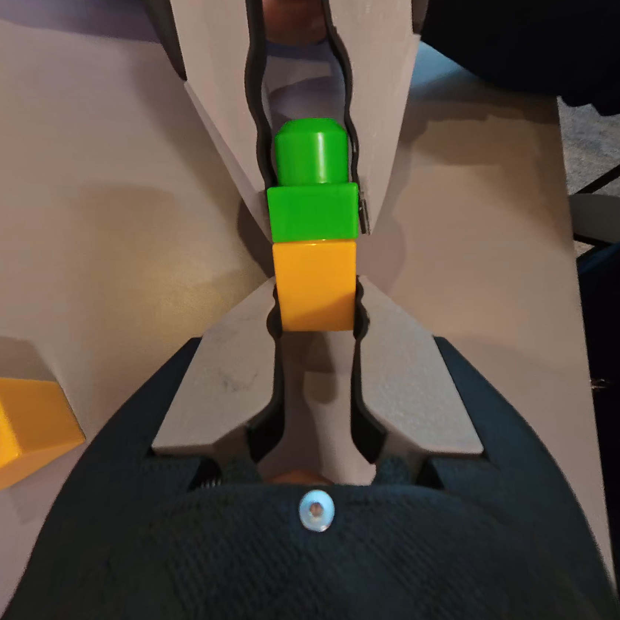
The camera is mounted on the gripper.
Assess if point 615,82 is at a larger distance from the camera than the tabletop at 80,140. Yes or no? yes
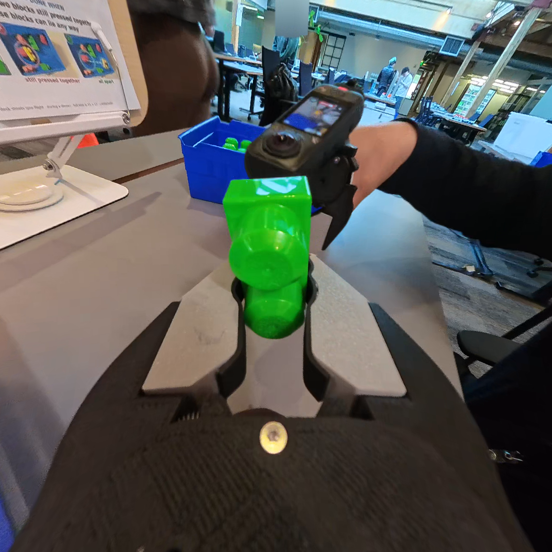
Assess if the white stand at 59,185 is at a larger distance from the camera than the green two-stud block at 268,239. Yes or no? yes
